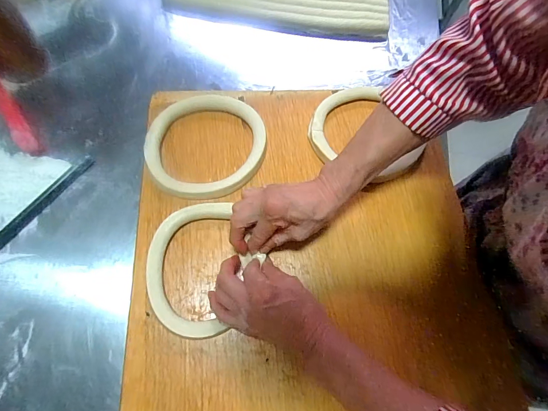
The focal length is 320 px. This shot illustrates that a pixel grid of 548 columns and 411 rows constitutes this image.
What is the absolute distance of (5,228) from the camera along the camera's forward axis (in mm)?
421

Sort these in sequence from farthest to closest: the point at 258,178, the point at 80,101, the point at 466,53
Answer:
the point at 80,101
the point at 258,178
the point at 466,53

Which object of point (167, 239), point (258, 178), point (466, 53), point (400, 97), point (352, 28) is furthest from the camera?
point (352, 28)

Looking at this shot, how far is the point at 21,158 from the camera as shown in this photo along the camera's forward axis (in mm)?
460

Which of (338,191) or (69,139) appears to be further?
(69,139)

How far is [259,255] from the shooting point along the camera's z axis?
0.395 metres

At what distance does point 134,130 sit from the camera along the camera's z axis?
0.486 metres

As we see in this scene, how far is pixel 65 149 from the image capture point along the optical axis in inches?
18.40

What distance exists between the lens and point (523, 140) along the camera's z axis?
25.7cm

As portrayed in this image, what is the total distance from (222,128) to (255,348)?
0.306 meters

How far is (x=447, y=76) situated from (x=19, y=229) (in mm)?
535

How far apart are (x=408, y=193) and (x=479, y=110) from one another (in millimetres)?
153

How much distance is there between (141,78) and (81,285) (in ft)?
1.070

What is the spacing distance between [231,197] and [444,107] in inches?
10.78

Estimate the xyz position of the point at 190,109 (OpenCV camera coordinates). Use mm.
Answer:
(-123, -142, 476)

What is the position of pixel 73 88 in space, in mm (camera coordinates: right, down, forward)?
(-324, -189, 521)

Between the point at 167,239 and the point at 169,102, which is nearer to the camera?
the point at 167,239

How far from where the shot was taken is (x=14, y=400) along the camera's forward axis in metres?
0.356

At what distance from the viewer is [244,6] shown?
56.4 cm

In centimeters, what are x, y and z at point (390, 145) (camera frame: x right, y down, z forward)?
(12.3, -6.4, 34.3)

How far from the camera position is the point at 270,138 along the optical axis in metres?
0.480

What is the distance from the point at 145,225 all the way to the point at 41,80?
32.3 centimetres

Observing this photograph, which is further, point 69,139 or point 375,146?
point 69,139
